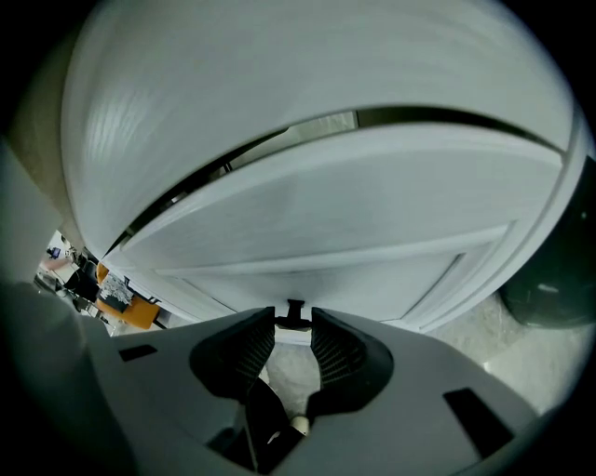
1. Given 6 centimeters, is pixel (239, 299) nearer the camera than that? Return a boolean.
False
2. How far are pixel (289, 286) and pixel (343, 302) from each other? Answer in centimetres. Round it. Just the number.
5
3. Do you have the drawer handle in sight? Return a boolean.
True
